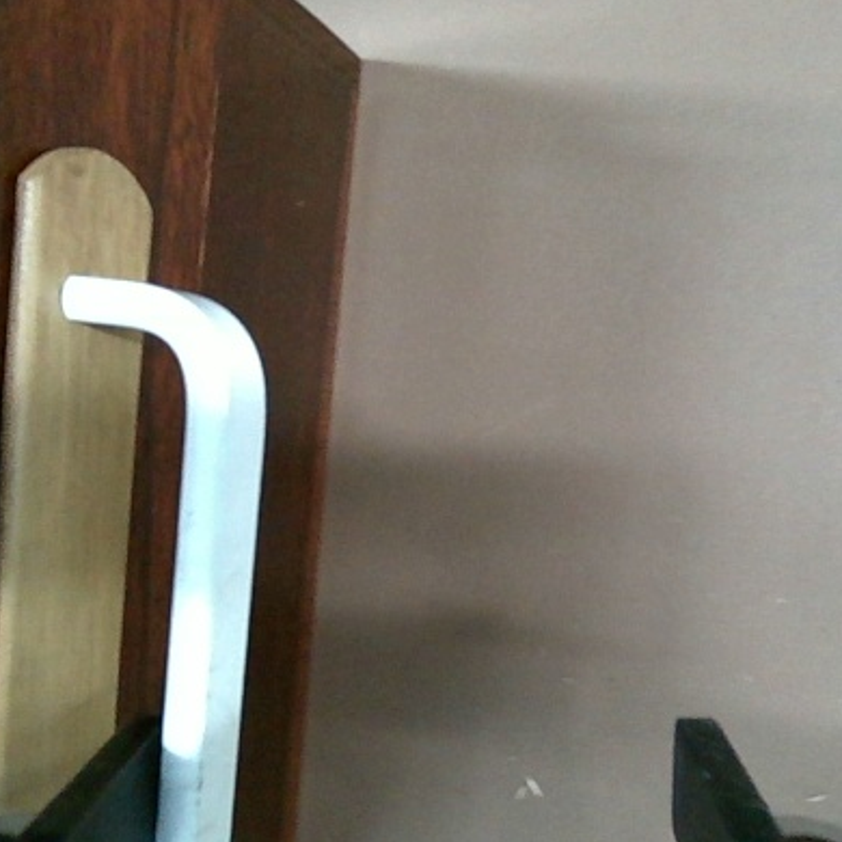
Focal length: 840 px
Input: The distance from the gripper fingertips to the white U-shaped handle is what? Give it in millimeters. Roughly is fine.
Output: Close to 90 mm.
